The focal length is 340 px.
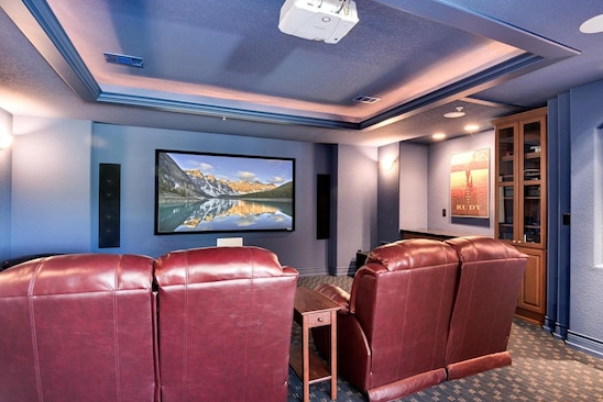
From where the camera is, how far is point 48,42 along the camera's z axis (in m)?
2.36

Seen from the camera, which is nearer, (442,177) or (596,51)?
(596,51)

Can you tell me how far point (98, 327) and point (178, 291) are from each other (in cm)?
36

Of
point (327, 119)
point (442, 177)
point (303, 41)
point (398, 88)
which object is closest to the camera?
point (303, 41)

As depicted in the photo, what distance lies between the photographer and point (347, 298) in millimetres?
2348

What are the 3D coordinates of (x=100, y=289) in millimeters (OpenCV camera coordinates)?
(-855, 379, 1501)

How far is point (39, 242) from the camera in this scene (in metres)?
4.38

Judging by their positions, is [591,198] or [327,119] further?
[327,119]

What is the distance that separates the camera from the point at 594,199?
2.89 m

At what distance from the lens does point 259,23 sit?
2463mm

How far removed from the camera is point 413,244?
6.86ft

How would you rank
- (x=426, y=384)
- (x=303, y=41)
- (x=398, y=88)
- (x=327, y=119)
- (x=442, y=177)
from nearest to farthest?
(x=426, y=384) < (x=303, y=41) < (x=398, y=88) < (x=327, y=119) < (x=442, y=177)

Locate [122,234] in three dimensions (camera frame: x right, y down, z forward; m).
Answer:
(-2.49, 0.47, 4.90)

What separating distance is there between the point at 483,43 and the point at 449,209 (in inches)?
127

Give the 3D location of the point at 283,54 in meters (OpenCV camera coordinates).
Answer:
(-0.15, -1.28, 2.98)

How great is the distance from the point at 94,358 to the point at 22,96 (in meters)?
3.24

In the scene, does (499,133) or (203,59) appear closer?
(203,59)

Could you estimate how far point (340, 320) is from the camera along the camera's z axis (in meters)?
2.33

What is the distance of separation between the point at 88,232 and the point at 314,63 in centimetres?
361

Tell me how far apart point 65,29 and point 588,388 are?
4601 millimetres

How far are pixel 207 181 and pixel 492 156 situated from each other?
4147mm

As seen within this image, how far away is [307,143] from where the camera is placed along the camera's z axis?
232 inches

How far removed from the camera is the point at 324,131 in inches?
194
